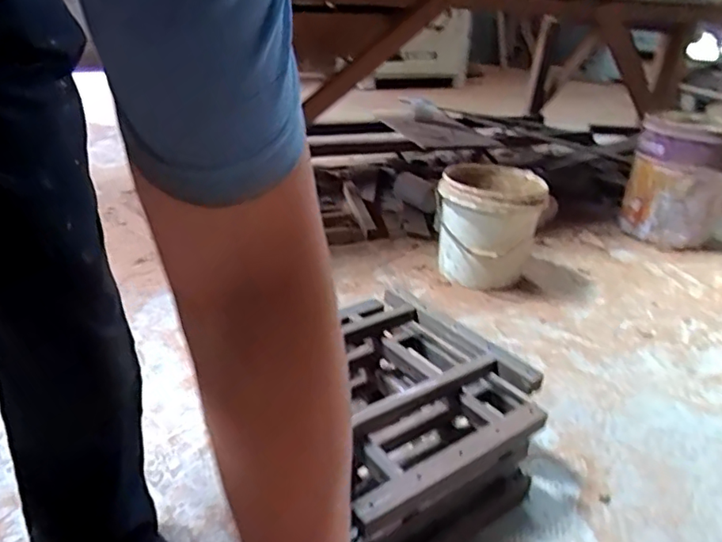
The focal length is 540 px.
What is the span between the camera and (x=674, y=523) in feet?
2.619

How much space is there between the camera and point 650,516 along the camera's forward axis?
2.637ft

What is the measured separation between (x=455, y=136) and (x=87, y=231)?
67.45 inches

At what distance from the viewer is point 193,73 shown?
0.769 ft

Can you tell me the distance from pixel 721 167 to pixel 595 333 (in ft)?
2.523

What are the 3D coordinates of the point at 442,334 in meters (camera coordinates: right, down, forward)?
(0.138, 0.108, 0.924)

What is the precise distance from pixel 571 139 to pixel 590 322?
1.283 meters

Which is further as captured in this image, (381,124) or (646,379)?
(381,124)

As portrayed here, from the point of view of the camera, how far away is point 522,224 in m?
1.309

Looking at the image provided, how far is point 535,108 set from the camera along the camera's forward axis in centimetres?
253.7

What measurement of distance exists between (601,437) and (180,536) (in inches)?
27.97

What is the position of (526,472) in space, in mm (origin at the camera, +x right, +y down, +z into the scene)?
(255, 311, 849)

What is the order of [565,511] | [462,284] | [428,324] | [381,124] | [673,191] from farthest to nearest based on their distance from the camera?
1. [381,124]
2. [673,191]
3. [462,284]
4. [428,324]
5. [565,511]

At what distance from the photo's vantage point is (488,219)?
1.307 m

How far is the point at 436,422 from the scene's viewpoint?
81.6 cm

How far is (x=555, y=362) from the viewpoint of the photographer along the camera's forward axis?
1144mm

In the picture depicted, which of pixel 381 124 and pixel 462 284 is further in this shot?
pixel 381 124

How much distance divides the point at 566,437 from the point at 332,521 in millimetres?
793

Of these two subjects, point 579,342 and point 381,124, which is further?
point 381,124

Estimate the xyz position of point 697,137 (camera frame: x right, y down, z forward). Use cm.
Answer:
(99.2, -39.4, 163.5)

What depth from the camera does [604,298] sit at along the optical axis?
1403mm

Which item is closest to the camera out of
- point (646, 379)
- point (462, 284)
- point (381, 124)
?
point (646, 379)

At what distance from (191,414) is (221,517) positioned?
0.214 m
